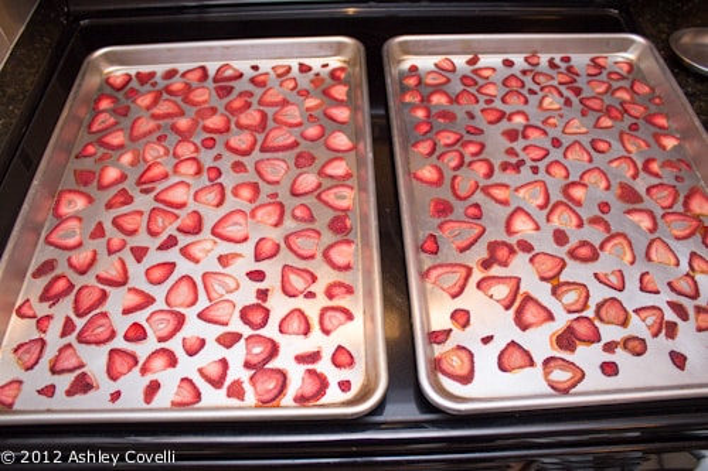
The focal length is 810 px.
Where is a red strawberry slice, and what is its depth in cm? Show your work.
Pixel: (449, 277)
Opposite edges: (424, 273), (467, 280)
Apparent span = sqrt((467 - 424)^2 + (280 - 273)^2) = 44 px
Real span ≈ 3.9 cm
Distance = focal length * real span / apparent span = 810 * 3.9 / 44 = 71.8 cm
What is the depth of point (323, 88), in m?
0.873
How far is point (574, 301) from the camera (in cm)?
70.8
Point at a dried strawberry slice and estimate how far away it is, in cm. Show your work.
Pixel: (500, 289)
Opposite edges: (477, 282), (517, 294)
Apparent span = sqrt((517 - 477)^2 + (294 - 282)^2) = 42 px
Real span ≈ 3.7 cm
Distance = focal length * real span / apparent span = 810 * 3.7 / 42 = 71.4 cm
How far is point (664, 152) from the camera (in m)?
0.819
